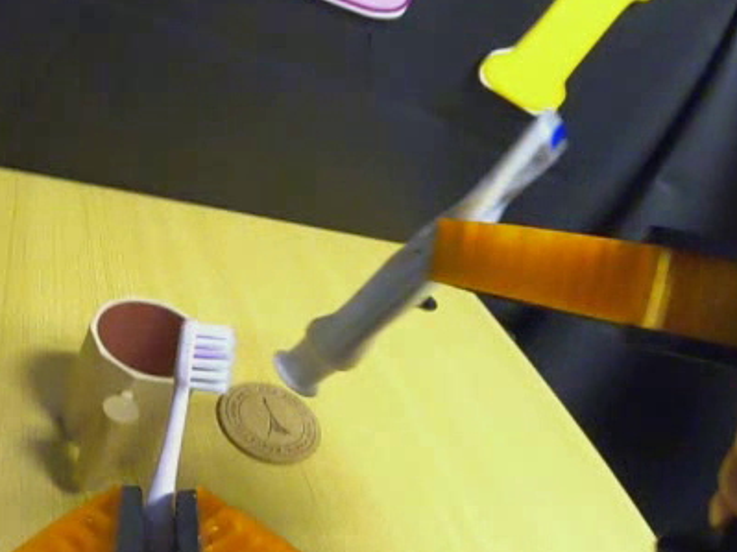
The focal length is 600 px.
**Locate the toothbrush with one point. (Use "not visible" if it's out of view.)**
(194,372)

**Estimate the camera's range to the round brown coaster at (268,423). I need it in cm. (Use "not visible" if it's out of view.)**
46.1 centimetres from the camera.

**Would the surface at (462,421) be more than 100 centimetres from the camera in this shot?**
no

